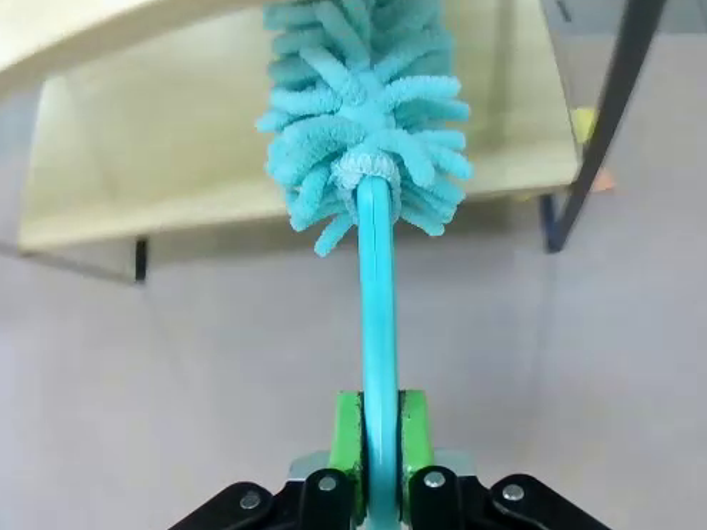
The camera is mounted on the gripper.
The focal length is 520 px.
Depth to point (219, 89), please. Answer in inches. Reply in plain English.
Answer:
Somewhere near 12 inches.
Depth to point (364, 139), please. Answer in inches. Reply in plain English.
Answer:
Somewhere near 6 inches.
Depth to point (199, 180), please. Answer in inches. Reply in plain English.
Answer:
Somewhere near 12 inches.
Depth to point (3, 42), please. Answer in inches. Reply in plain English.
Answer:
Somewhere near 5 inches.
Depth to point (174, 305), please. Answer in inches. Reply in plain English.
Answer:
Somewhere near 19 inches.
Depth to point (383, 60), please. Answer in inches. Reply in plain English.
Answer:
Somewhere near 6 inches.
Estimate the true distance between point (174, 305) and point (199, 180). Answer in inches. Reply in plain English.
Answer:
Straight line: 8 inches.
